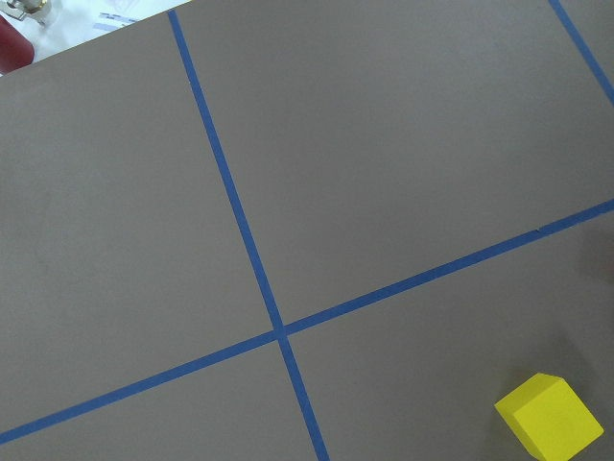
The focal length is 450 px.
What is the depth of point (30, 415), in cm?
44.0
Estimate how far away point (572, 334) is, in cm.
40.9
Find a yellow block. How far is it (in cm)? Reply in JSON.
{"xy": [549, 417], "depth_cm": 35.0}
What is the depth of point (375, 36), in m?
0.50
